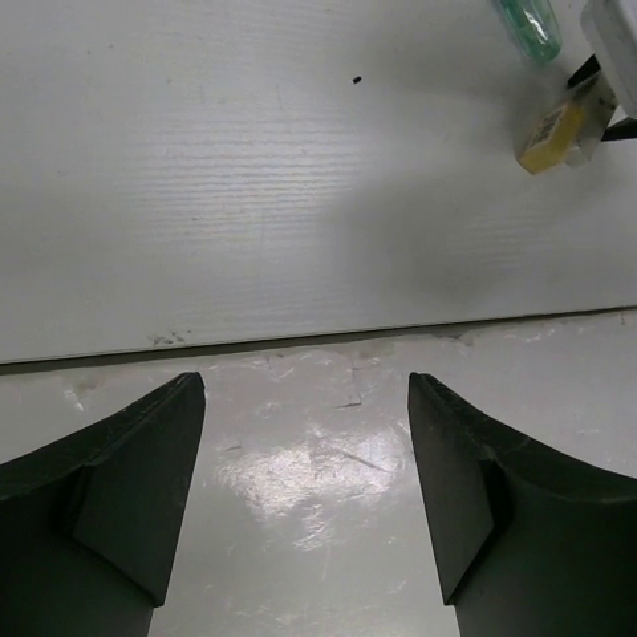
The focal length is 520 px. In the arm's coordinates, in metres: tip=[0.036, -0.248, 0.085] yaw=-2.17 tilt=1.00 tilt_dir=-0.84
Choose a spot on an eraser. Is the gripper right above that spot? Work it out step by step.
Eraser: pixel (558, 126)
Where the gripper would land: (244, 374)
Offset right in the image ≈ 0.156 m
Offset up in the image ≈ 0.125 m
Image right, in the arm's axes = (cos(yaw), sin(yaw)) = (cos(-2.17), sin(-2.17)) = (-0.564, -0.826)
Image up, in the arm's axes = (-sin(yaw), cos(yaw)) = (0.826, -0.564)
Move = offset right × image right + offset up × image up = 0.156 × (-0.564, -0.826) + 0.125 × (0.826, -0.564) = (0.015, -0.199) m
New position = tip + move = (0.036, -0.248) + (0.015, -0.199) = (0.051, -0.447) m
Distance to move = √(0.015² + (-0.199)²) = 0.200 m
Lined up (within 0.02 m)? 0.200 ≥ 0.02, so no
